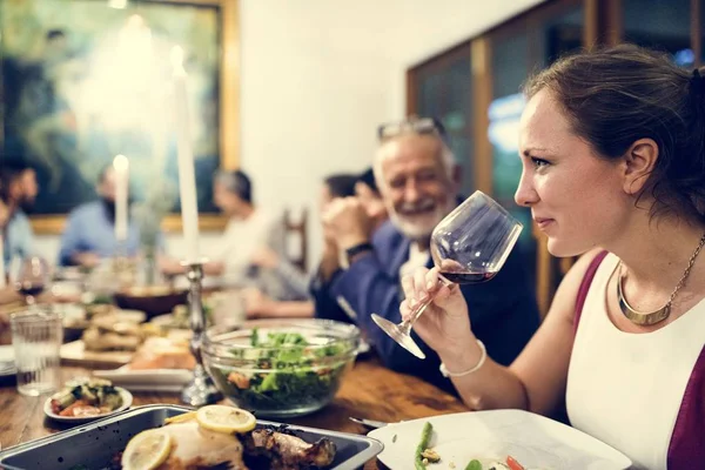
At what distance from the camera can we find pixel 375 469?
88 cm

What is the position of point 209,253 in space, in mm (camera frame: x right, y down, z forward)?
(-1106, 141, 5016)

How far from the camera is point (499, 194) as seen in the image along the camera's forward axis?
4.35 metres

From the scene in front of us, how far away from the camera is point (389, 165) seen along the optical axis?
2023 mm

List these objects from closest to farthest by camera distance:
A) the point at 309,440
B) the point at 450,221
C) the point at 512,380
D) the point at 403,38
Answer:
the point at 309,440
the point at 450,221
the point at 512,380
the point at 403,38

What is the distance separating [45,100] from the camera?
4633 millimetres

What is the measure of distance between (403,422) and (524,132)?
0.51 meters

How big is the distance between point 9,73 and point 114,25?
2.65 feet

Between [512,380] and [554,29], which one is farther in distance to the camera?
[554,29]

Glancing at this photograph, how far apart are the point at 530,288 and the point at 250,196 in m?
3.16

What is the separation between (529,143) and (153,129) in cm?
434

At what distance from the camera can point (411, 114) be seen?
18.1 ft

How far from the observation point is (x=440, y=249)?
1.02 m

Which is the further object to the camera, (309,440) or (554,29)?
(554,29)

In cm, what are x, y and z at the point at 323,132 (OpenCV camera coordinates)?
(-25, -88, 552)

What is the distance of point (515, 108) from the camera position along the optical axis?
4105mm

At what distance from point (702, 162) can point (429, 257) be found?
2.95ft

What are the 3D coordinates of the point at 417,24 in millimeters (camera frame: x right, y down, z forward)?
(527, -1705, 5234)

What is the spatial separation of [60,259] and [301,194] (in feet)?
6.35

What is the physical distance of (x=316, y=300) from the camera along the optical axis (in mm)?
2121

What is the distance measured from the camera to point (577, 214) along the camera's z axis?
103cm

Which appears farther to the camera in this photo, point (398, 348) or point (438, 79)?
point (438, 79)

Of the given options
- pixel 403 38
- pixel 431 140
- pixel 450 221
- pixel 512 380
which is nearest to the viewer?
pixel 450 221
